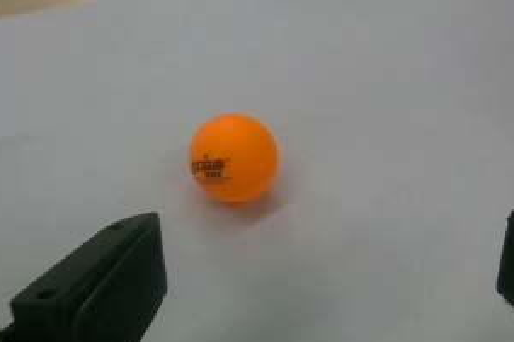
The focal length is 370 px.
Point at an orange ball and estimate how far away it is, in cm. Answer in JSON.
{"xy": [232, 147], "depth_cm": 15.2}
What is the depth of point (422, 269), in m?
0.168
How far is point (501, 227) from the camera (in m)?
0.186
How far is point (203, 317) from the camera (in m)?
0.146
